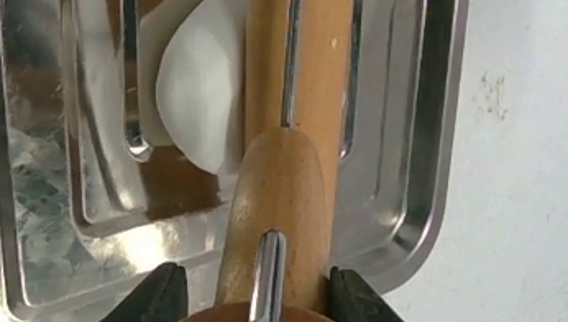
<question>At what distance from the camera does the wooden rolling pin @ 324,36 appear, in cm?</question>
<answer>Approx. 18 centimeters.</answer>
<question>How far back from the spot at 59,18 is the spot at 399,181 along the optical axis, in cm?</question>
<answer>Approx. 14 centimeters.</answer>
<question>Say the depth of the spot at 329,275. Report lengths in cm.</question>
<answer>Approx. 14 centimeters.</answer>
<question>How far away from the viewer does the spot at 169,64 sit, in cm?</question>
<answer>Approx. 22 centimeters.</answer>
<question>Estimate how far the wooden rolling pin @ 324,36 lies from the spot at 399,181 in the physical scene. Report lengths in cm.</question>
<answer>Approx. 18 centimeters.</answer>
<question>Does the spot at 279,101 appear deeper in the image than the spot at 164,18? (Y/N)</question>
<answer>N.</answer>
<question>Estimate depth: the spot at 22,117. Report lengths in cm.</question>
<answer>Approx. 20 centimeters.</answer>
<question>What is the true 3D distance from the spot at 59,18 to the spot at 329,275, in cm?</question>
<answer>Approx. 12 centimeters.</answer>
